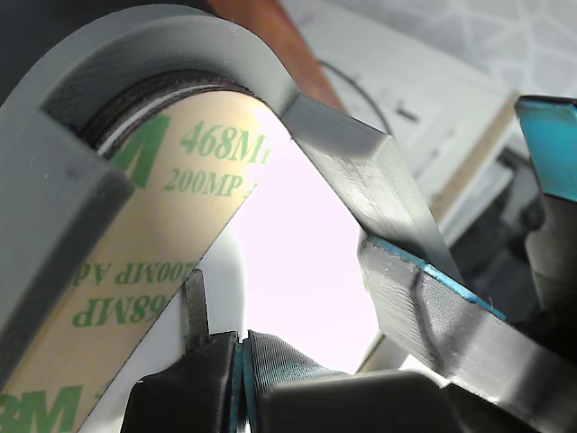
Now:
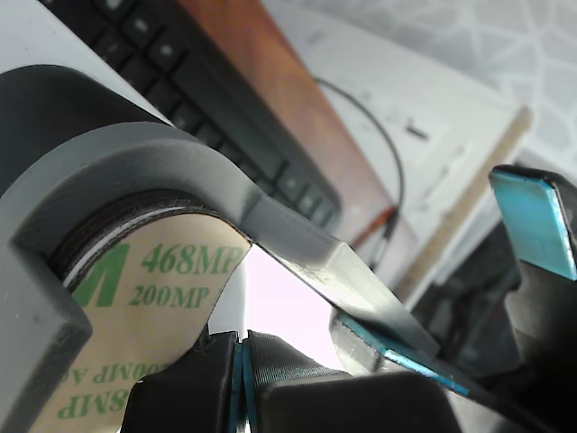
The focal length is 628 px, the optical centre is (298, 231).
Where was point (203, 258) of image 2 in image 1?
[242, 144]
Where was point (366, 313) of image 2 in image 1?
[402, 228]
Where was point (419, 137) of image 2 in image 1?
[409, 119]
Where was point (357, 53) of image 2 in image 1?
[348, 36]
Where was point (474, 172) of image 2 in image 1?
[464, 155]
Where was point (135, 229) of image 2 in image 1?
[178, 100]
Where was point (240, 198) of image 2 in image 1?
[279, 94]
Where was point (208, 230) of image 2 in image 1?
[251, 114]
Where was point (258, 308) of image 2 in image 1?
[291, 217]
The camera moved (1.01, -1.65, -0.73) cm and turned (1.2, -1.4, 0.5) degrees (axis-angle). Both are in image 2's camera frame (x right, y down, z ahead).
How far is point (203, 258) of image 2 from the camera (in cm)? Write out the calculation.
In image 1: (242, 144)
Lens distortion: small
Corrected for the turn = (242, 144) rotated by (-1.2, 1.4, -0.5) degrees = (257, 158)
Shift in y = 158 - 258 = -100 px
Pixels from centre = 158 - 231 = -73 px
Depth = (focal length * move down - pixels from centre * move ahead) / shift = (628 * (-1.65) - (-73) * (-0.73)) / (-100) = (-1036.2 - 53.29) / (-100) = -1089.49 / (-100) = 10.9 cm
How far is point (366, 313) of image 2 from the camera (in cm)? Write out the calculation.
In image 1: (402, 228)
Lens distortion: small
Corrected for the turn = (402, 228) rotated by (-1.2, 1.4, -0.5) degrees = (418, 240)
Shift in y = 240 - 313 = -73 px
Pixels from centre = 240 - 231 = 9 px
Depth = (focal length * move down - pixels from centre * move ahead) / shift = (628 * (-1.65) - 9 * (-0.73)) / (-73) = (-1036.2 - (-6.57)) / (-73) = -1029.63 / (-73) = 14.1 cm
